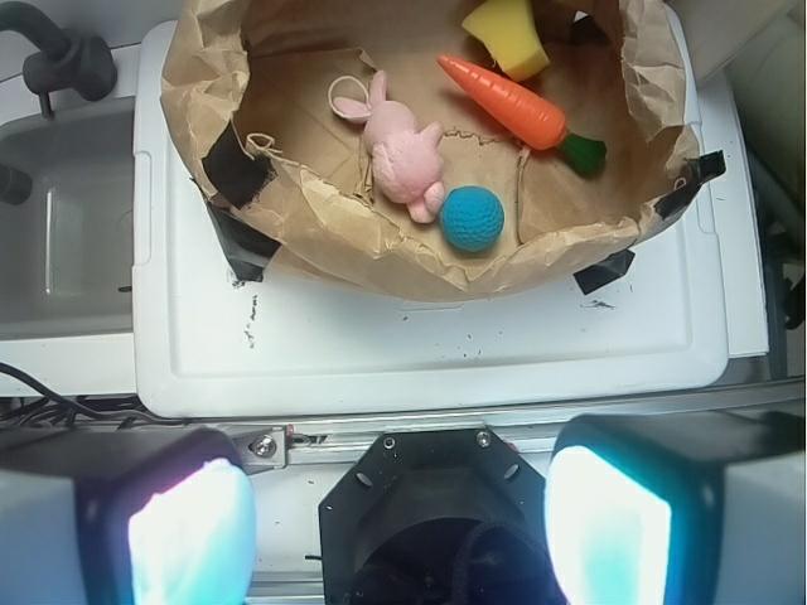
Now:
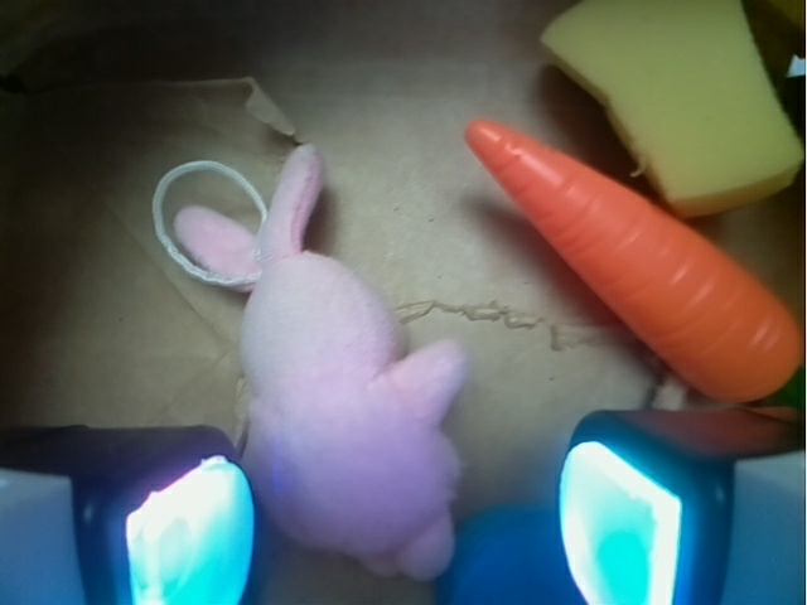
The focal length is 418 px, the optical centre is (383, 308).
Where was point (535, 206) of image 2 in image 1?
[461, 81]
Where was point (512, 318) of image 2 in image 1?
[462, 134]
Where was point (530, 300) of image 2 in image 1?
[468, 127]
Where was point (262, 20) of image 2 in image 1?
[354, 27]
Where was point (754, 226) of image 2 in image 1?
[558, 89]
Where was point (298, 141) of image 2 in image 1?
[376, 70]
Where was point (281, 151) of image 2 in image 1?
[369, 75]
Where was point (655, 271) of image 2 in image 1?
[502, 97]
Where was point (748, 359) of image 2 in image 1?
[540, 123]
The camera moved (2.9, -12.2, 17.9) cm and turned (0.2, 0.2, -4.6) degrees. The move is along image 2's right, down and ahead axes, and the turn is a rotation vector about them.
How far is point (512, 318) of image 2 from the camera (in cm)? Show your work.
Same point in image 1: (462, 134)
Lens distortion: small
Corrected for the turn = (462, 134) rotated by (-0.2, -0.2, 4.6) degrees = (474, 143)
Parallax in y = 143 - 318 = -175 px
Pixels from centre = 143 - 308 = -165 px
Depth = (focal length * move down - pixels from centre * move ahead) / parallax = (418 * (-12.2) - (-165) * 17.9) / (-175) = (-5099.6 - (-2953.5)) / (-175) = -2146.1 / (-175) = 12.3 cm
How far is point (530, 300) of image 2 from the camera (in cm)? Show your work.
Same point in image 1: (468, 127)
Lens distortion: small
Corrected for the turn = (468, 127) rotated by (-0.2, -0.2, 4.6) degrees = (481, 136)
Parallax in y = 136 - 300 = -164 px
Pixels from centre = 136 - 308 = -172 px
Depth = (focal length * move down - pixels from centre * move ahead) / parallax = (418 * (-12.2) - (-172) * 17.9) / (-164) = (-5099.6 - (-3078.8)) / (-164) = -2020.8 / (-164) = 12.3 cm
